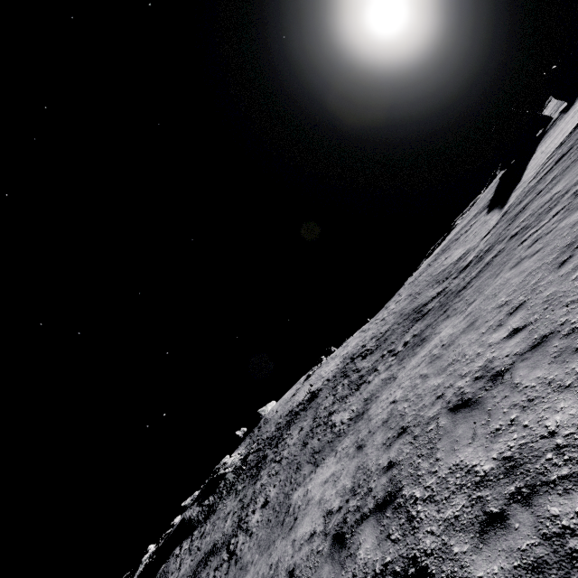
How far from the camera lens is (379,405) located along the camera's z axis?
12.4m

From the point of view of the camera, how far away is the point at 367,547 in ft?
16.9

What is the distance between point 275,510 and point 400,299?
81.9 ft

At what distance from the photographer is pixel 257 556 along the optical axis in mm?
12844

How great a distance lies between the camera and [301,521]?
10.6 meters

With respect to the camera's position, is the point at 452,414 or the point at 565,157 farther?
the point at 565,157

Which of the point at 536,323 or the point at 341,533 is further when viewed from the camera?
the point at 341,533

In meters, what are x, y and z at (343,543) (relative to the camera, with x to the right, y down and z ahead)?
(1.16, 5.39, 6.13)

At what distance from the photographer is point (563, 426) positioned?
329 centimetres

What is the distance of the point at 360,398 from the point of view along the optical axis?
688 inches

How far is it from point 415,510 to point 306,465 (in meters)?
14.1

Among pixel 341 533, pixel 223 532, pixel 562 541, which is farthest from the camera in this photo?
pixel 223 532

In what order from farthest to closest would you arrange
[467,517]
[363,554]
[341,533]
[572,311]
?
[341,533], [363,554], [572,311], [467,517]

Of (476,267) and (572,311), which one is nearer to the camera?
(572,311)

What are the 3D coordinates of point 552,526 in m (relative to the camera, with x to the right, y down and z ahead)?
(2.40, 2.16, 2.63)

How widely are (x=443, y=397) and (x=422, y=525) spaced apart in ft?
10.5

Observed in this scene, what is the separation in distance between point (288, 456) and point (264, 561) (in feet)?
38.0

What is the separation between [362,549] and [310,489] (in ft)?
28.4

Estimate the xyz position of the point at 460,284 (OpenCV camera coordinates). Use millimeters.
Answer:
(9017, -262, 15227)

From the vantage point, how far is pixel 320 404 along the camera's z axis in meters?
27.3

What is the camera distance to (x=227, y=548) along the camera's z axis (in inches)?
741

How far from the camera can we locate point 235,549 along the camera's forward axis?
1717 centimetres

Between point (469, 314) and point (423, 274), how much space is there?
87.0ft
